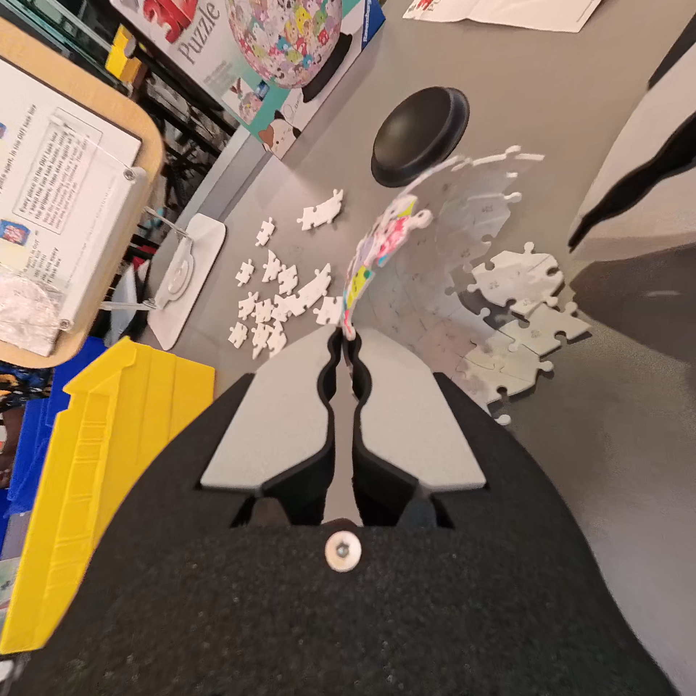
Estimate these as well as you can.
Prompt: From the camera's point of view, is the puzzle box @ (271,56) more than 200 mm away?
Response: Yep

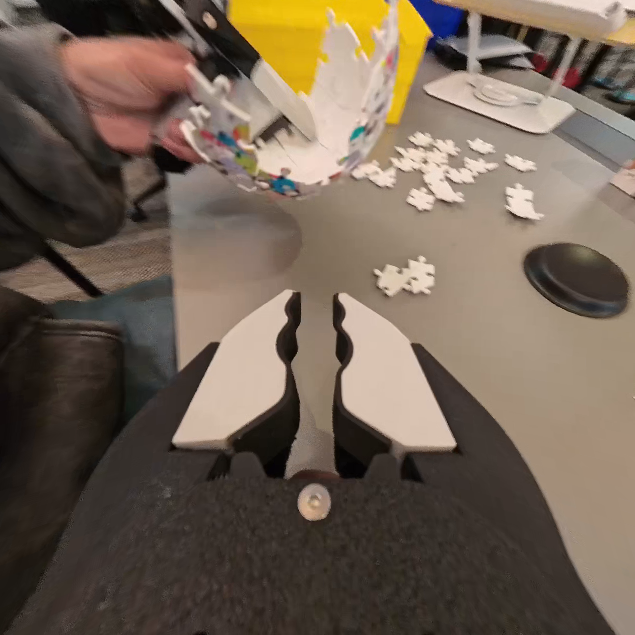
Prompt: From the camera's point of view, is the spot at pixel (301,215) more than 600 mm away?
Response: Nope

